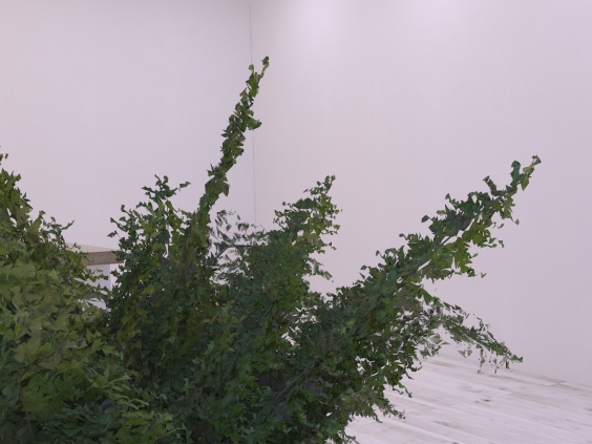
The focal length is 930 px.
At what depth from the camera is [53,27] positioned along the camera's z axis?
6.59m

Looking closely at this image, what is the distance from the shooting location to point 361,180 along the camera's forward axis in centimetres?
622

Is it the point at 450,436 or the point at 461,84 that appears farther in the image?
the point at 461,84

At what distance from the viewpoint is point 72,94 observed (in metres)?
6.68

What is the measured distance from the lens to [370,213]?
242 inches

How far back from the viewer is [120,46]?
6849 mm

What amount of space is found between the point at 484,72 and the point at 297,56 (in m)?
2.00

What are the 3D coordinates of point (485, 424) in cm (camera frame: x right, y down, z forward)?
(82, 88, 397)

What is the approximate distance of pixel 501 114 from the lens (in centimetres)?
507

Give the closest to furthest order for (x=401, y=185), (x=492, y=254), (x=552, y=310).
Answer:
(x=552, y=310) → (x=492, y=254) → (x=401, y=185)

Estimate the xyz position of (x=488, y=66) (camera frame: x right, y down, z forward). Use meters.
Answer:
(1.07, -0.87, 5.14)

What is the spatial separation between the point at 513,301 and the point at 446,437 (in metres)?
1.44

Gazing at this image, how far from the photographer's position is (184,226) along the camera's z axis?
281 inches

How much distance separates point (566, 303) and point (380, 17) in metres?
2.30

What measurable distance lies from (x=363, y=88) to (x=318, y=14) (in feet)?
2.53

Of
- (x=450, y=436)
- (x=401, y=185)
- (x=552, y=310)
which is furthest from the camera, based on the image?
(x=401, y=185)

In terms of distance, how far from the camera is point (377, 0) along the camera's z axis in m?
5.98

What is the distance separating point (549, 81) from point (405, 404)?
1.82 metres

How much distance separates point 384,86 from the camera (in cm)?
596

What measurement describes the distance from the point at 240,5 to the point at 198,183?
1.44 m

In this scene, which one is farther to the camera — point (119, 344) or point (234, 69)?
point (234, 69)

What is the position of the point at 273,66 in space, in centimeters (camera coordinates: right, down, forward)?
(-17, -118, 713)

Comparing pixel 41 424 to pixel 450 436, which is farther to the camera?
pixel 450 436
